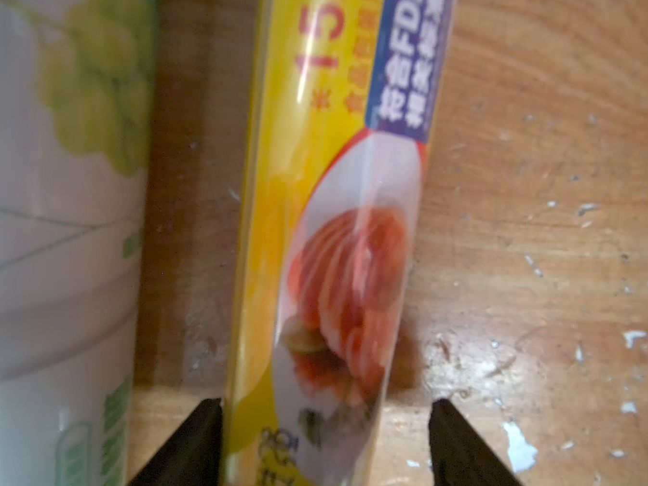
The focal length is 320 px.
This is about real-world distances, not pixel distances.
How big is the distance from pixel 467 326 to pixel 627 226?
0.176ft

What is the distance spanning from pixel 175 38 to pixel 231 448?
0.327 ft

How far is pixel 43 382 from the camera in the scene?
6.6 cm

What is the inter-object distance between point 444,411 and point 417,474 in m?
0.043

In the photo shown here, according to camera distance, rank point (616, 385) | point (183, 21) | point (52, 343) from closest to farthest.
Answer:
point (52, 343) < point (183, 21) < point (616, 385)

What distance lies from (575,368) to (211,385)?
119mm

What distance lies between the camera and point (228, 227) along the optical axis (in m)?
0.099

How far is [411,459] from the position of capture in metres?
0.115

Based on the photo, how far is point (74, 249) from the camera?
0.063 meters

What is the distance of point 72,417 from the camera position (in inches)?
2.83

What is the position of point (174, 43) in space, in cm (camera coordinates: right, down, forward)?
(-4.2, -5.2, 8.8)

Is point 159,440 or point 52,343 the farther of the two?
point 159,440

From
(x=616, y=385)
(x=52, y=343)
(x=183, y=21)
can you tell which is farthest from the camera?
(x=616, y=385)

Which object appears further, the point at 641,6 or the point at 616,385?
the point at 616,385

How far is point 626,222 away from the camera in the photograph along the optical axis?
0.317 feet

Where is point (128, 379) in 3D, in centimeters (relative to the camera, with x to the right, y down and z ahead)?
(-5.3, 3.4, 8.8)

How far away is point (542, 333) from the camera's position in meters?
0.104

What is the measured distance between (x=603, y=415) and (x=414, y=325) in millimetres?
70

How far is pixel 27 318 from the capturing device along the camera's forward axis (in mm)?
61

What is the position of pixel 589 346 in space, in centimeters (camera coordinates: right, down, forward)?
(8.4, 3.1, 10.5)

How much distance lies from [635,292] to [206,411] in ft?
0.427

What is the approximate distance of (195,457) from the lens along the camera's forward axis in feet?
0.255
